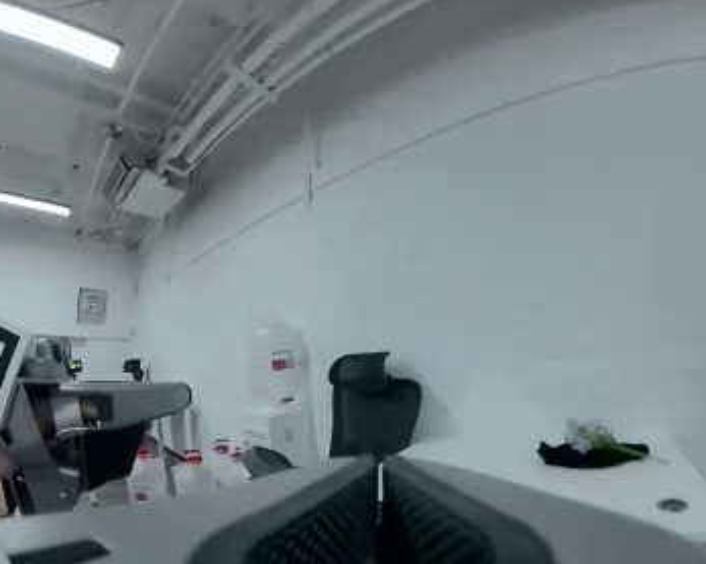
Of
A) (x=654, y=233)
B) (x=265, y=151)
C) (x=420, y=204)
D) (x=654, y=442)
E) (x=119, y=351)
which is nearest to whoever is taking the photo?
(x=654, y=442)

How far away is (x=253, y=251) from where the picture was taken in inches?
93.22

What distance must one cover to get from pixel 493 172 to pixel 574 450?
113.0cm

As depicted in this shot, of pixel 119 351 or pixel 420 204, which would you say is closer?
pixel 420 204

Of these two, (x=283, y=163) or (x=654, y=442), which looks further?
(x=283, y=163)

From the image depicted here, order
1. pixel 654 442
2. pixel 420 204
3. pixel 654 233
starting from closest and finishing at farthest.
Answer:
pixel 654 442
pixel 654 233
pixel 420 204

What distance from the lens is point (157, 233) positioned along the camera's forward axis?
4.33 meters

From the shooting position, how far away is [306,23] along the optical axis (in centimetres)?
139.9

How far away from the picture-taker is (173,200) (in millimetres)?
3352

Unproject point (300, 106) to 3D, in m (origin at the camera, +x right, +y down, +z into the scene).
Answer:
(-0.455, -1.448, 2.363)

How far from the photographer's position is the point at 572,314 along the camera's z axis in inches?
36.47

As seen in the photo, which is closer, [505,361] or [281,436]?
[505,361]

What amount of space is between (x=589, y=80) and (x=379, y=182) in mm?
1149

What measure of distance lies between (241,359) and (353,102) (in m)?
2.02

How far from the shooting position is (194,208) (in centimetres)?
341.9

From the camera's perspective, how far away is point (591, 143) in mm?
961

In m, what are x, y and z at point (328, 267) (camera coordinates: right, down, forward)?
(-0.143, -0.084, 1.783)

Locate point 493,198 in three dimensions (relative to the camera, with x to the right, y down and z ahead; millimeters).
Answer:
(594, -365, 1206)

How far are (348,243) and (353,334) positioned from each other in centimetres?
51.2

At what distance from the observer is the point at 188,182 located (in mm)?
3274

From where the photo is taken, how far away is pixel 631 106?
0.86 metres

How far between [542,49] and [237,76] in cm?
176.6

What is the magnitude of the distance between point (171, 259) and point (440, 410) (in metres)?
3.75
